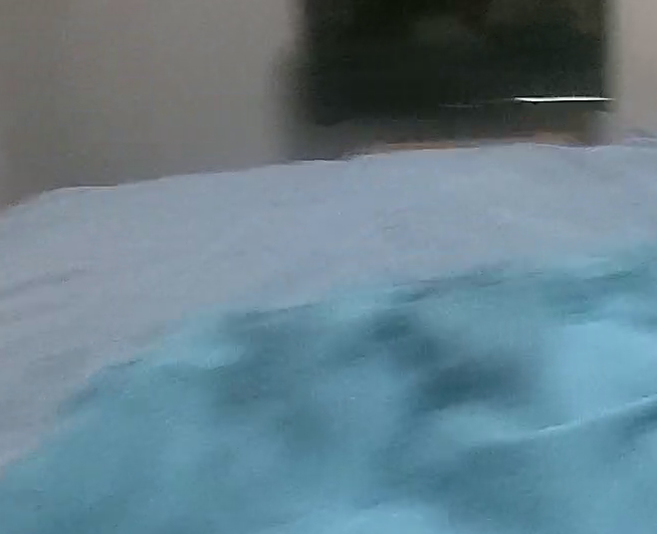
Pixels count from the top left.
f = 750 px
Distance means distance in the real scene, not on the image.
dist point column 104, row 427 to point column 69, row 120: 2.4m.
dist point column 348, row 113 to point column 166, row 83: 0.7m.
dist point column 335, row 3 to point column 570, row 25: 0.6m.
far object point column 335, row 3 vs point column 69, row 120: Point column 69, row 120.
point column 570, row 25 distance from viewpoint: 1.7m.
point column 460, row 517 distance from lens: 0.3m.
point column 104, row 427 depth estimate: 0.3m.
